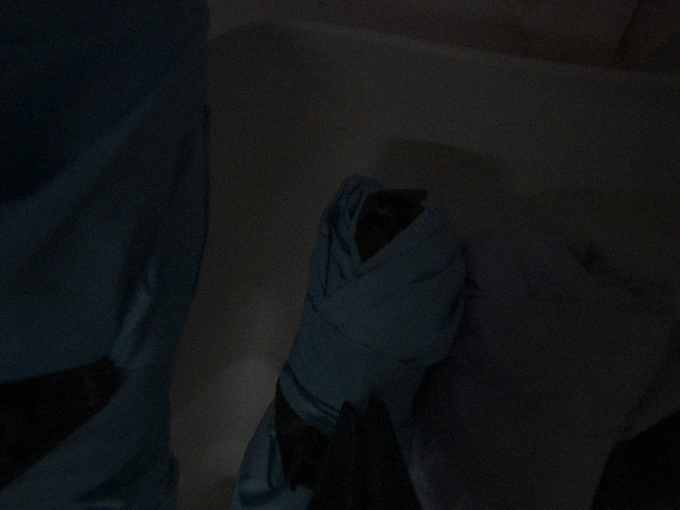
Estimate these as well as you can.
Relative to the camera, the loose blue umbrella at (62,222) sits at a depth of 2.3 in.
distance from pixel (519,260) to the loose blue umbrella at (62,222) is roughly 4.8 in
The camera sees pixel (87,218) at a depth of 2.4 in.
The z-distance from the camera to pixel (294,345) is 3.9 in.
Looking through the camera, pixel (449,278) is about 3.5 in away.
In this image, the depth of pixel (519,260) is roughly 3.8 in.
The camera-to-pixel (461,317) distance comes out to 3.9 in.
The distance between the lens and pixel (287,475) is 3.5 in.
